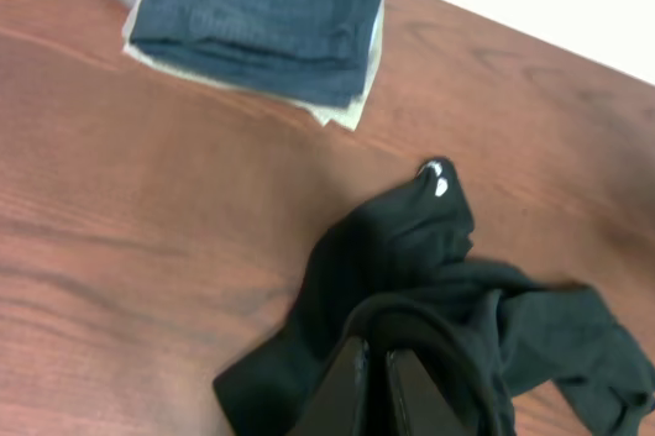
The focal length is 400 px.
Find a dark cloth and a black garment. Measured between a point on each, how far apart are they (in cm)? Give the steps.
Dark cloth: pixel (277, 42), depth ≈ 43.2 cm
Black garment: pixel (502, 335), depth ≈ 42.4 cm
Gap in the image plane ≈ 39.5 cm
Depth gap = 43.2 - 42.4 = 0.8 cm
Distance = √(gap in the image plane² + depth gap²) = √(39.5² + 0.8²) = 39.5 cm
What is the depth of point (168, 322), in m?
0.357
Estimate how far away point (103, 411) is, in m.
0.318
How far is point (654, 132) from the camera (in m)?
0.677
